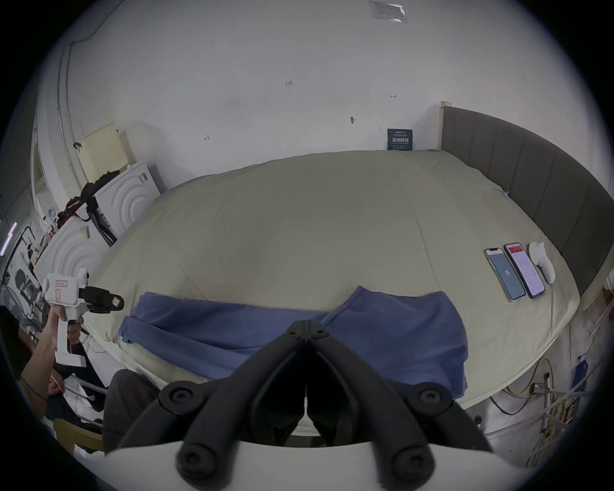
Q1. Is it point 324,120 or point 206,319 that's farther from the camera?
A1. Point 324,120 is further away.

Q2. Is it point 359,121 or point 156,220 that's farther from the camera?
A2. Point 359,121 is further away.

Q3. Is it point 405,104 or point 166,162 that's farther from the camera?
A3. Point 166,162 is further away.

